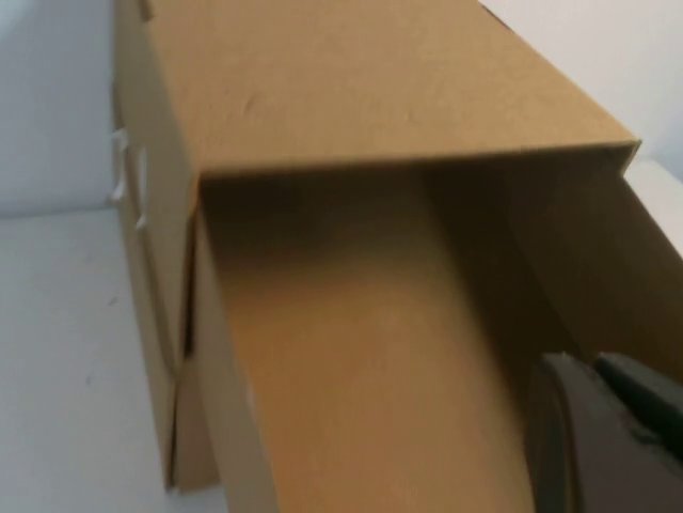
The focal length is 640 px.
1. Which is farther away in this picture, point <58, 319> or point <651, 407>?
Point <58, 319>.
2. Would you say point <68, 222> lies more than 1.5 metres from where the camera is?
No.
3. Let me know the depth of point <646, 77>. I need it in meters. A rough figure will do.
0.81 metres.
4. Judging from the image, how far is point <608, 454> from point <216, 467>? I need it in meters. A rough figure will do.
0.42 metres.
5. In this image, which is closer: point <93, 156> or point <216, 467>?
Point <216, 467>.
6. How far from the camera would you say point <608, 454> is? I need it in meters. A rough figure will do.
0.08 metres.
